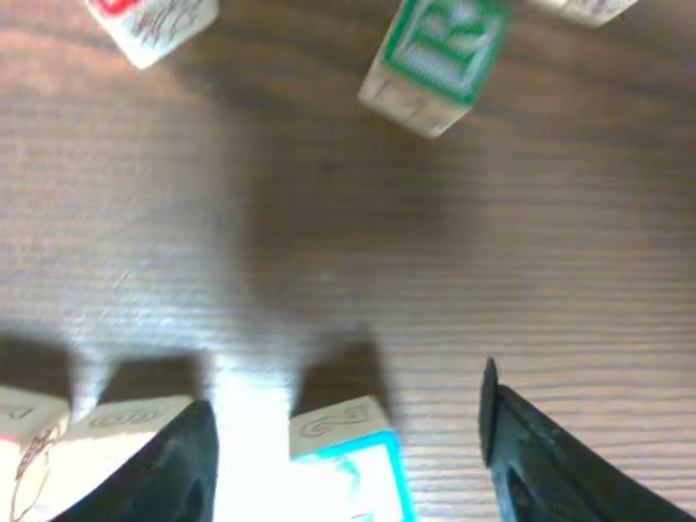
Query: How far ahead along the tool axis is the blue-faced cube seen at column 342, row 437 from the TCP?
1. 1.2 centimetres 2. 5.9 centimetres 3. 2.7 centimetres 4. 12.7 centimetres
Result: 3.
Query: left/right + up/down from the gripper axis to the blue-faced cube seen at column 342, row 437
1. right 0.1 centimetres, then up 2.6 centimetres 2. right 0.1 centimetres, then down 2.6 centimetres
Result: 2.
